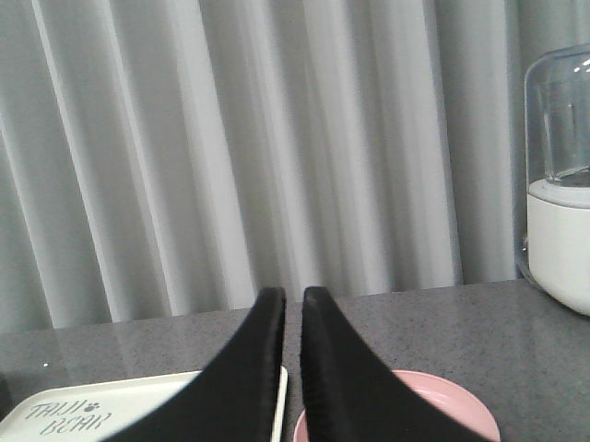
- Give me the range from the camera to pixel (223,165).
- 81.3cm
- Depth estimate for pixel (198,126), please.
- 81.0cm
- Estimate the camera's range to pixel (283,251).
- 86.6cm
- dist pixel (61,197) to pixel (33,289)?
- 22.3cm
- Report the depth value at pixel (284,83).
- 78.2cm
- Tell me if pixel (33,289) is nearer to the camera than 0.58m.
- no
